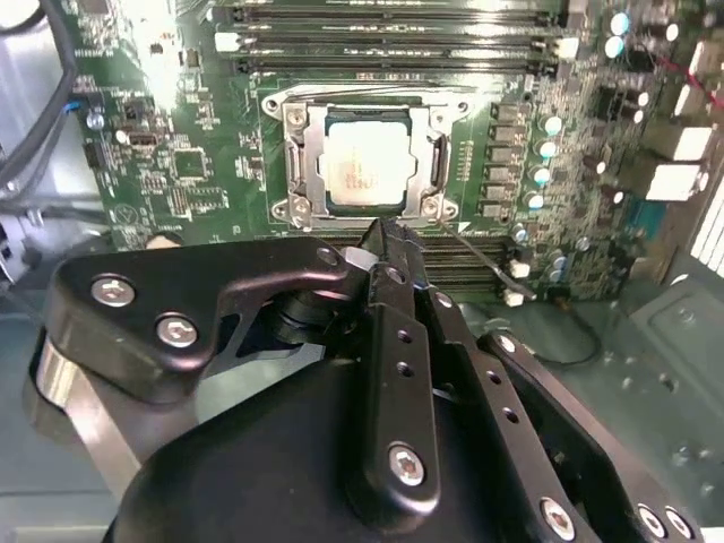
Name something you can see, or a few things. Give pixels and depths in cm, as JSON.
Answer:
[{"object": "cover", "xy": [303, 158], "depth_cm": 22.7}]

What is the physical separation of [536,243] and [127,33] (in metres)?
0.237

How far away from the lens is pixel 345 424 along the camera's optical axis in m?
0.073

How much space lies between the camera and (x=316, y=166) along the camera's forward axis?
0.749 ft

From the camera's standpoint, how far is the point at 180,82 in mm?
212

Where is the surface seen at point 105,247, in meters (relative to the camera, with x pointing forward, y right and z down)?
(0.264, -0.151, -0.013)

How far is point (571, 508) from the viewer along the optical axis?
0.221 feet

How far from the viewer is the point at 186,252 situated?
0.087 m

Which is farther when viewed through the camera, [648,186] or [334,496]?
[648,186]

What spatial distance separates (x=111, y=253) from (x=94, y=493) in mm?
139

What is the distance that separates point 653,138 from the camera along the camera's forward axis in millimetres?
223

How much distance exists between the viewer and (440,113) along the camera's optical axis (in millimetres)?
218

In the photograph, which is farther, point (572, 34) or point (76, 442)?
point (572, 34)

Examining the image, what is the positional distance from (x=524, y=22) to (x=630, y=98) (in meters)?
0.066

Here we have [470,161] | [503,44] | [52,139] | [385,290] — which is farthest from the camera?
[470,161]

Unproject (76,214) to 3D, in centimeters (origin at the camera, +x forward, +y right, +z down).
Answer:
(26.1, -16.6, -3.2)

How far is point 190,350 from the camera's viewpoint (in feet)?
0.221

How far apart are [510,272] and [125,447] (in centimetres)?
22.9
